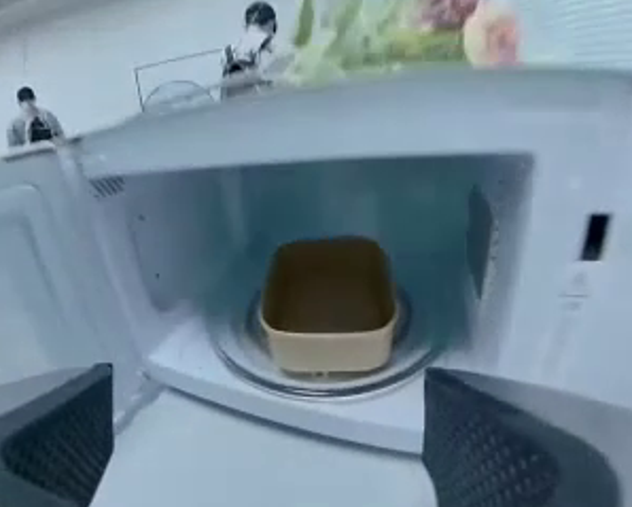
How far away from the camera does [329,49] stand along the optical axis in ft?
0.661

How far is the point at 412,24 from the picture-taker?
19.9 centimetres

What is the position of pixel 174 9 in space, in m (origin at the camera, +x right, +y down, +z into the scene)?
(-1.319, -2.407, 2.432)

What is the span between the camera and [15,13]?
6.461 ft

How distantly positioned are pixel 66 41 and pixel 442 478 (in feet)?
13.797

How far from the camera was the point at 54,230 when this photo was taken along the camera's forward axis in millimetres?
182

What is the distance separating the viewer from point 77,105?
265.8 centimetres

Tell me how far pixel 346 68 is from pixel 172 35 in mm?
3391

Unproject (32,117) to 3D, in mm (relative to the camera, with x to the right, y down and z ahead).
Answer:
(-2371, -1135, 1926)

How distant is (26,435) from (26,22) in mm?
4602

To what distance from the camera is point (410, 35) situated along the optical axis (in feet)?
0.650

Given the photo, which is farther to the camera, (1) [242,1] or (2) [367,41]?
(1) [242,1]

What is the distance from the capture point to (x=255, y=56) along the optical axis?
1.366 meters

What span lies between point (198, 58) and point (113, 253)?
3.184 meters

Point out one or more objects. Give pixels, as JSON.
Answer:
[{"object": "tan food container", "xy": [331, 306]}, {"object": "open white microwave", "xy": [580, 147]}]

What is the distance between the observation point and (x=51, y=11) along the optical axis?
2182mm
